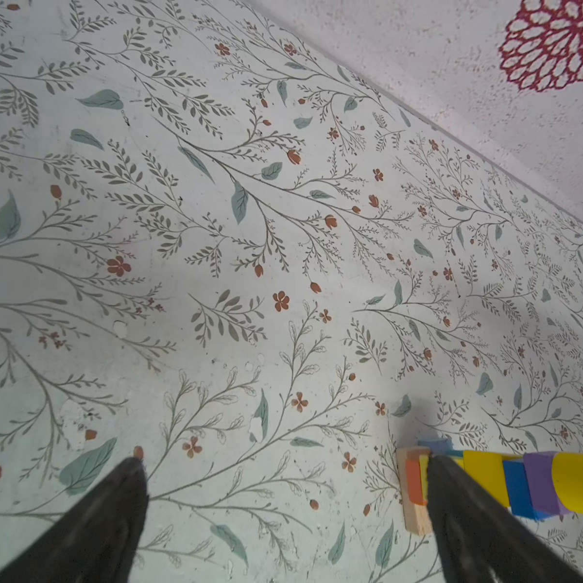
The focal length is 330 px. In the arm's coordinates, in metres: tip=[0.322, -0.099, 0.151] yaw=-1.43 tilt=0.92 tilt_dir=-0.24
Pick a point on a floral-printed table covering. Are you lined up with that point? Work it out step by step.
Floral-printed table covering: pixel (186, 262)
Where the gripper would land if lowered straight down: (188, 447)
Error right in the image ≈ -0.015 m
Error up in the image ≈ 0.124 m
Image right, in the arm's axes = (cos(yaw), sin(yaw)) = (cos(-1.43), sin(-1.43)) = (0.140, -0.990)
Image up, in the arm's axes = (-sin(yaw), cos(yaw)) = (0.990, 0.140)
Move = error right × image right + error up × image up = -0.015 × (0.140, -0.990) + 0.124 × (0.990, 0.140) = (0.121, 0.032) m
Target = tip + move = (0.322, -0.099) + (0.121, 0.032) = (0.443, -0.067) m
Length of the move = √(0.121² + 0.032²) = 0.125 m
Lined up (within 0.02 m)? 0.125 ≥ 0.02, so no
